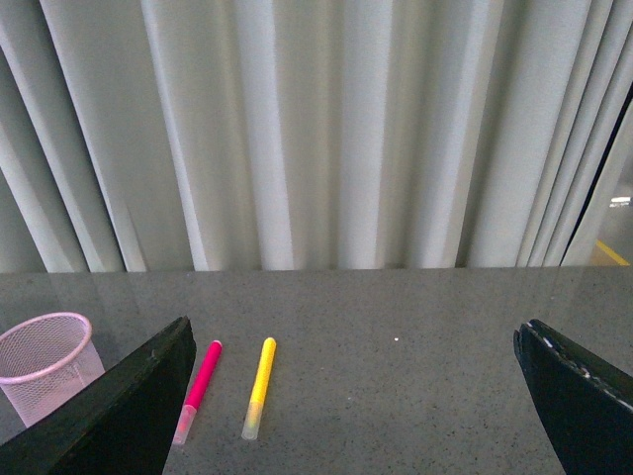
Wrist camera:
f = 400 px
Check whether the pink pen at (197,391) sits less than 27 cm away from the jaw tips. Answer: no
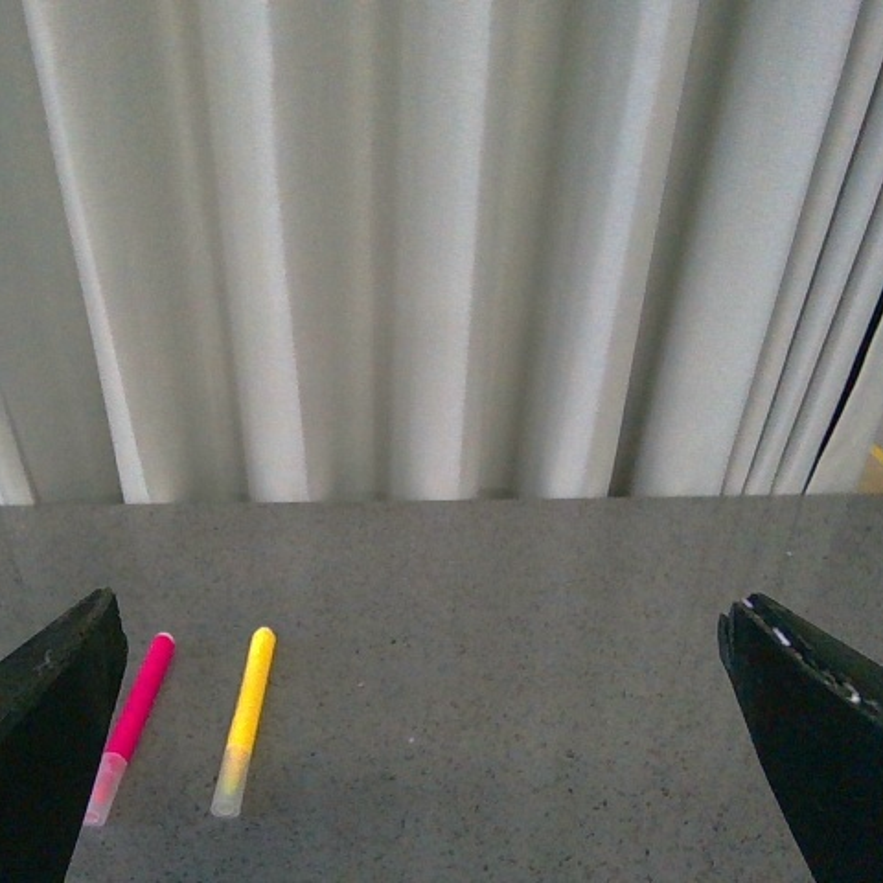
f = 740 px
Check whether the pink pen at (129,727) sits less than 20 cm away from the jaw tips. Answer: no
